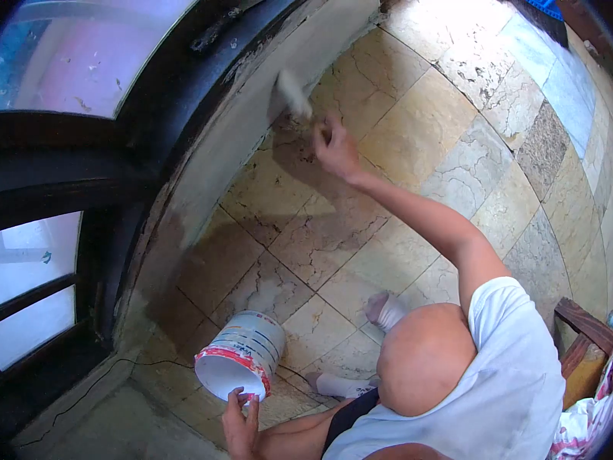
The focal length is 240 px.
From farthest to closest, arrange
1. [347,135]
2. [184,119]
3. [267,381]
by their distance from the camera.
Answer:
1. [267,381]
2. [347,135]
3. [184,119]

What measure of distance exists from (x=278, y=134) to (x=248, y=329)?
1.451 feet

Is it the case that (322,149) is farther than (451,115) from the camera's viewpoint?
No

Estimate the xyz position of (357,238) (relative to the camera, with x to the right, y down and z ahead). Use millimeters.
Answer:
(108, 19, 499)

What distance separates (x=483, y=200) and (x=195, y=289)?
76.6cm

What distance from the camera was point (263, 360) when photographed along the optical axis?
42.8 centimetres

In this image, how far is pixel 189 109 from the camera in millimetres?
270

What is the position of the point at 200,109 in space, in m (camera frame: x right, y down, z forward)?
(-0.150, -0.172, 0.279)

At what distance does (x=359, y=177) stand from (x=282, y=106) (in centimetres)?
24.1

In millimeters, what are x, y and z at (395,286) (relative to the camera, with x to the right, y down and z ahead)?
(205, 130, 501)

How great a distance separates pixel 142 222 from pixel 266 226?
272mm

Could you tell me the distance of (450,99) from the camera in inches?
15.72

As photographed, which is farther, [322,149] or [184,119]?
[322,149]

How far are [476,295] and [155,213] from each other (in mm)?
468

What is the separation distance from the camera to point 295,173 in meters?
0.49

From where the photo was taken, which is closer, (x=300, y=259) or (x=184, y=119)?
(x=184, y=119)

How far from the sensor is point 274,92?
0.39 metres

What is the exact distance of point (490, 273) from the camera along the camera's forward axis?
220mm

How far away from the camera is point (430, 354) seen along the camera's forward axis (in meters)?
0.15

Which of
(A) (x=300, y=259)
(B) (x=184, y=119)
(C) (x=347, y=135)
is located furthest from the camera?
(A) (x=300, y=259)

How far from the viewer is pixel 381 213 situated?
0.48 m

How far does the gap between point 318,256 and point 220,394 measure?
419 mm

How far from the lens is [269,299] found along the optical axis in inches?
22.00
